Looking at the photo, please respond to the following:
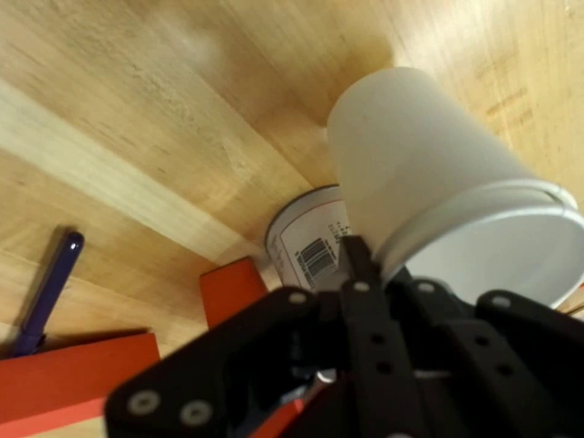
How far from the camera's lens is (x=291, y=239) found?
25.1cm

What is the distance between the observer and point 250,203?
0.817 feet

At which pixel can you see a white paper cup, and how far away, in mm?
(428, 146), 162 mm

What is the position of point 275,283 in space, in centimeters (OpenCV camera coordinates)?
(-1.1, 4.6, 31.6)

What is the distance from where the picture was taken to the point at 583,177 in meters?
0.36

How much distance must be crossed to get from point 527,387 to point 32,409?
0.852 ft

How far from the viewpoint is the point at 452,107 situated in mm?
183

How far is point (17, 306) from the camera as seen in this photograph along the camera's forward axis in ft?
0.81

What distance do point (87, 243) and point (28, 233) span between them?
0.03 meters

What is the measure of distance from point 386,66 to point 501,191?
100 millimetres

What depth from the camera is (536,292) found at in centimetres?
18.5

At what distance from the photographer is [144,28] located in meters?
0.16

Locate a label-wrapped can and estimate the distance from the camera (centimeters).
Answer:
(303,237), 24.6 centimeters

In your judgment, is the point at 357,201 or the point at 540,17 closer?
the point at 357,201

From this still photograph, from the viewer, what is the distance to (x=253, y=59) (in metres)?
0.19

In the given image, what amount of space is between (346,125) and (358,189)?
0.04 metres

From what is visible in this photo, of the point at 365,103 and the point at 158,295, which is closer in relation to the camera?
the point at 365,103

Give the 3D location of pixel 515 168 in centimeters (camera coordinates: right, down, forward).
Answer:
(7.3, -1.7, 14.7)
